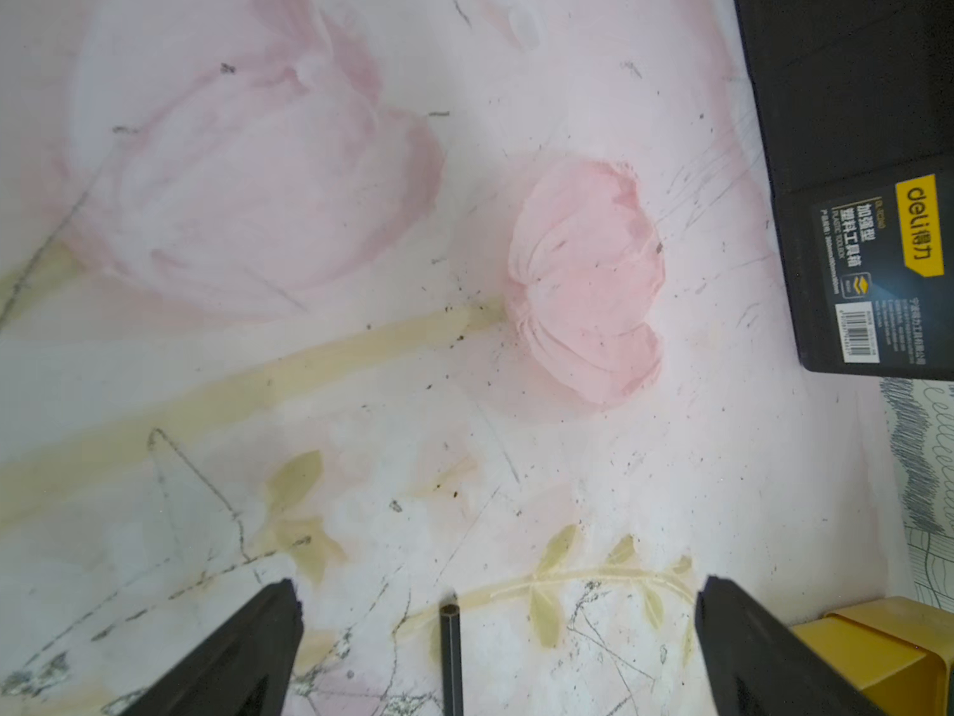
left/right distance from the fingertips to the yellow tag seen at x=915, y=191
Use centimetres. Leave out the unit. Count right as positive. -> +23.3
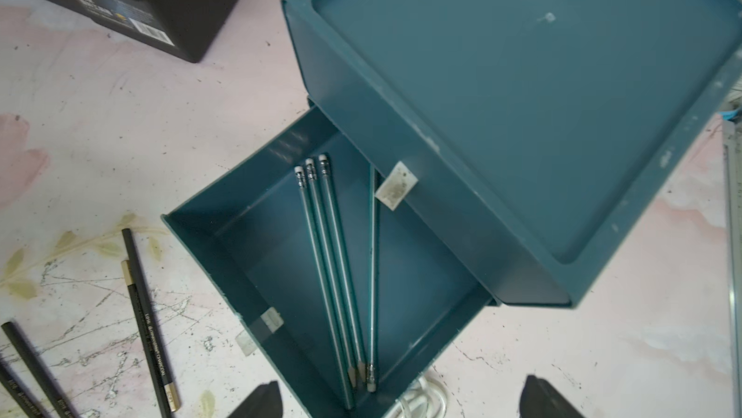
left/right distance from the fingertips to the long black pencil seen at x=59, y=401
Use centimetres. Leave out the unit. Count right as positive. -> -30.7
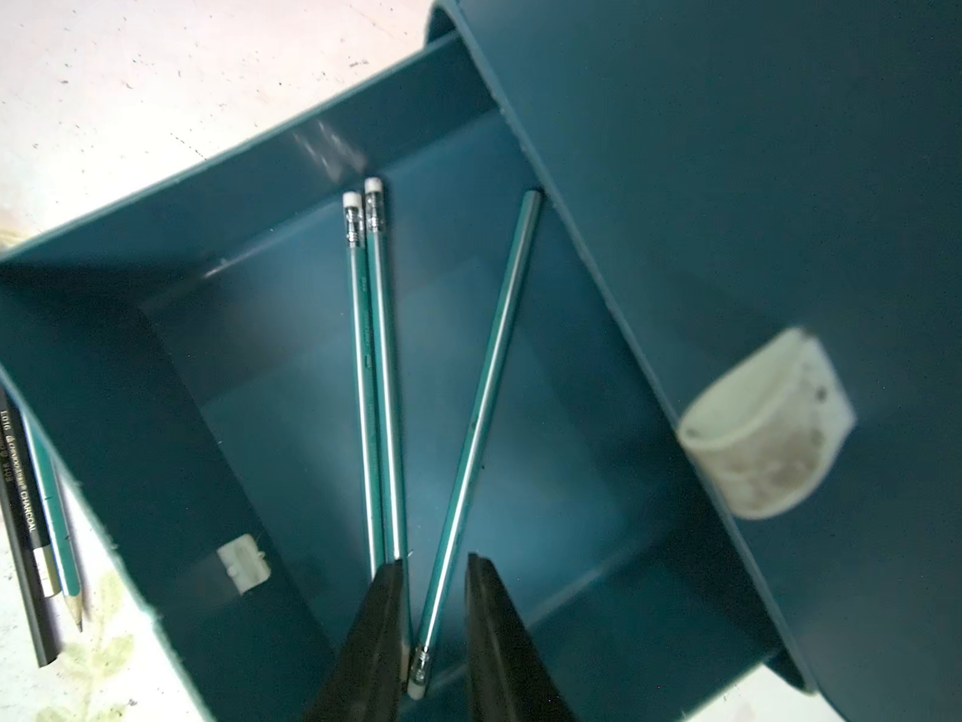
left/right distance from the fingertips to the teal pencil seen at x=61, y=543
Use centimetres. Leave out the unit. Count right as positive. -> -18.9
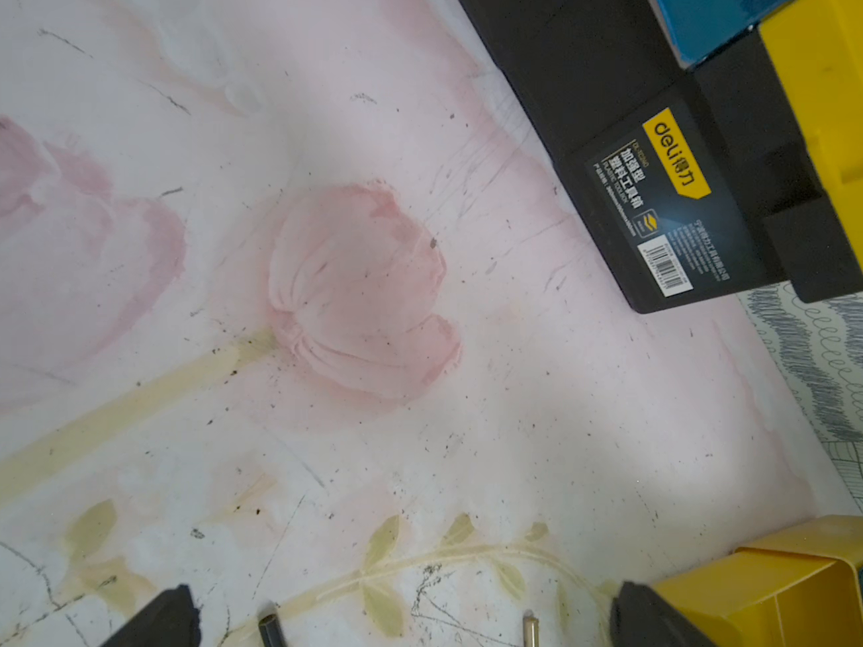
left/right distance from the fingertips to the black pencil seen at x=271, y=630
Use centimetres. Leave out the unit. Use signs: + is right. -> -5.2
